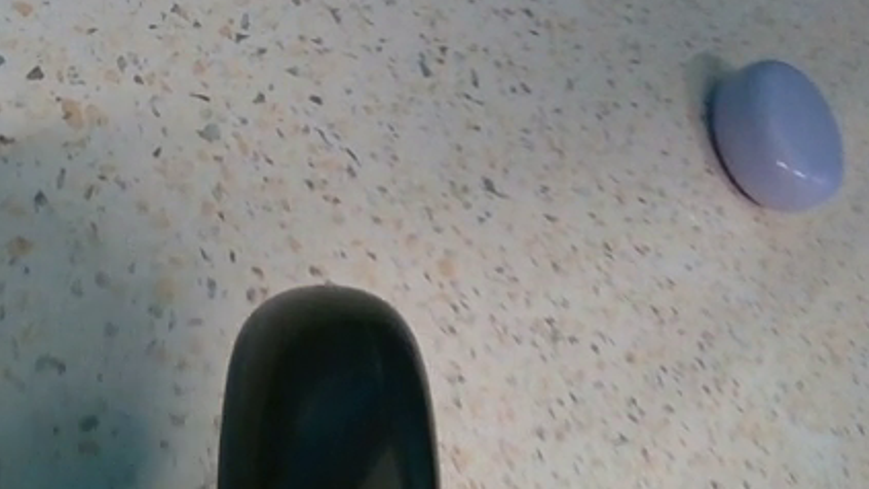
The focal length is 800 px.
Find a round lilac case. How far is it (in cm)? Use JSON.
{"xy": [775, 130], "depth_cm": 23.7}
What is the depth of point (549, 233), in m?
0.20
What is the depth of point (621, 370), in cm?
19.8
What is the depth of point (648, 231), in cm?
22.0
